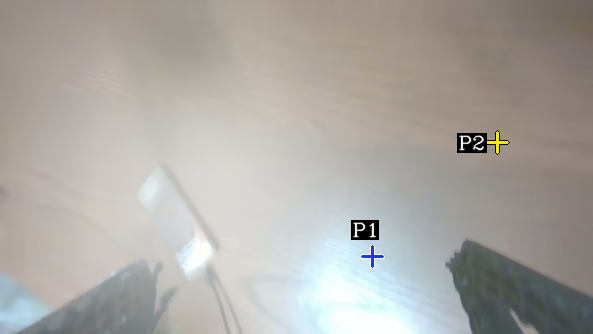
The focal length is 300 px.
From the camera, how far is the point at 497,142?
approximately 28.9 centimetres

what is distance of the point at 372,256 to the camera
approximately 34.0 centimetres

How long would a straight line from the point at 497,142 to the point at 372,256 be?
approximately 17.3 centimetres

